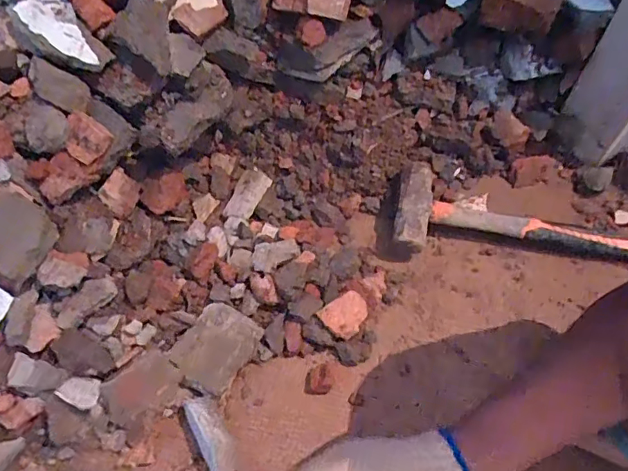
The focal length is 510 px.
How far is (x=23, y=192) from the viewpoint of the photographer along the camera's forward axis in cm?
53.5

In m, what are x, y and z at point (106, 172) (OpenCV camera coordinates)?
(-0.233, -0.071, 0.568)

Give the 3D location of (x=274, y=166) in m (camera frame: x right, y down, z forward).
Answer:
(-0.054, -0.095, 0.697)

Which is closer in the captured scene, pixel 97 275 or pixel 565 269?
pixel 97 275

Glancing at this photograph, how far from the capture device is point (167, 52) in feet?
1.784

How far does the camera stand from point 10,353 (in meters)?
0.523

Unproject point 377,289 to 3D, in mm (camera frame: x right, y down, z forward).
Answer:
(75, 65, 604)

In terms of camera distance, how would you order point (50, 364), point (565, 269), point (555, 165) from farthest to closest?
point (555, 165) → point (565, 269) → point (50, 364)

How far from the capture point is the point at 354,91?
0.681 meters

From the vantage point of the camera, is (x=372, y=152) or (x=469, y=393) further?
(x=372, y=152)

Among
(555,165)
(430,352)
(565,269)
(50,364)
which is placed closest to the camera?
(50,364)

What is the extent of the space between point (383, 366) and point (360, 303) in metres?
0.076

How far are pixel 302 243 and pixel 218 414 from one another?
0.740ft

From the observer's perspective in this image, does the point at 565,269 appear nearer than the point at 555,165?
Yes

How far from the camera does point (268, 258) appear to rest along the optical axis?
1.979ft

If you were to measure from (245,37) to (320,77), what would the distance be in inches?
4.04

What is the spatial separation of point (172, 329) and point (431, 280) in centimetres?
31.9

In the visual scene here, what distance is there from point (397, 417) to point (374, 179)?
1.005 feet

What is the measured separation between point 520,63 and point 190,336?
55.2 cm

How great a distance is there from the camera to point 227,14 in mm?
600

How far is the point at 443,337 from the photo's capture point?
594 mm

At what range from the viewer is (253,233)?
25.45 inches

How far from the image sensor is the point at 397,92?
68.2 centimetres
